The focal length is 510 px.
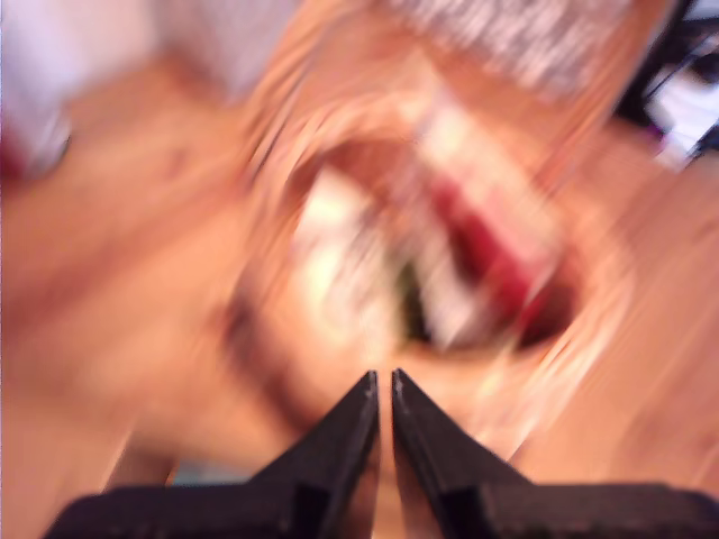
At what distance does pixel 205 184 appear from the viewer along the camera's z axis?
16.59 inches

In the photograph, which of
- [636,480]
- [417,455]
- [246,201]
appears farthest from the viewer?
[246,201]

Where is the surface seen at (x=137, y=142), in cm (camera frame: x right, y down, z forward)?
(-20.0, -11.7, 44.5)

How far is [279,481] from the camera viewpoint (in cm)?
7.9

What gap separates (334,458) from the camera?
0.286ft

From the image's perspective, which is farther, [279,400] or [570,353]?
[279,400]

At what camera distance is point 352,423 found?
10.0 centimetres

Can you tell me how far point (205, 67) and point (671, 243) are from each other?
0.457m

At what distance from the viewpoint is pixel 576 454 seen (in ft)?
1.023

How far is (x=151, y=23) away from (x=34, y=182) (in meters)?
0.212

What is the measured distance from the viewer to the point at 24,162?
41.5 centimetres

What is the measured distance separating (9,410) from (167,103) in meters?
0.320

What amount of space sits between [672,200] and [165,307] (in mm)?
418

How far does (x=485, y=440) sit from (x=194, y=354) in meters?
0.197

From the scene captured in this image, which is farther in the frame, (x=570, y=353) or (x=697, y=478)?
(x=697, y=478)

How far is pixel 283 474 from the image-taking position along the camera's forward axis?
0.082 m

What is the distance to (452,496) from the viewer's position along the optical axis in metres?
0.070

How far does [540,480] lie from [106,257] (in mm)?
332

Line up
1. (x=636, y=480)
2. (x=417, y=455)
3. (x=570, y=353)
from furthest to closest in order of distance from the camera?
(x=636, y=480) → (x=570, y=353) → (x=417, y=455)

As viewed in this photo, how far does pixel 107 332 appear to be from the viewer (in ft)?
1.120

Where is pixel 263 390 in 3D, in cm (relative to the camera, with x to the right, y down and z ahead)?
(-6.6, 7.3, 32.4)

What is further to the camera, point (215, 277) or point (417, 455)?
point (215, 277)

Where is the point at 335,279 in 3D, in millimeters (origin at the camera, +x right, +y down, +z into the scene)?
(-15, 2, 243)
